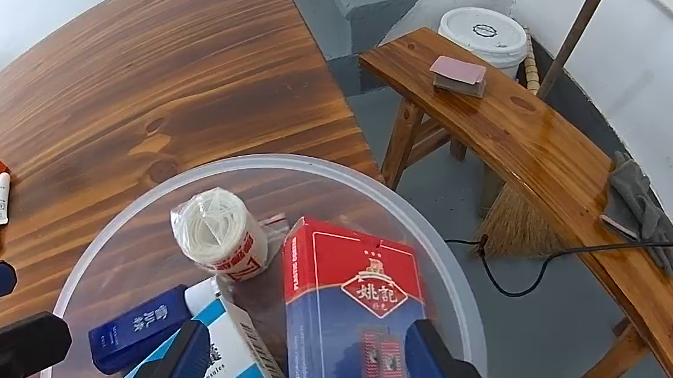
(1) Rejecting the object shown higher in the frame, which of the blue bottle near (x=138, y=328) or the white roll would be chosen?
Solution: the blue bottle
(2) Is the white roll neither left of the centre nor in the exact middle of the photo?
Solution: no
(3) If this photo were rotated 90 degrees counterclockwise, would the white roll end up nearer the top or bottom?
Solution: bottom
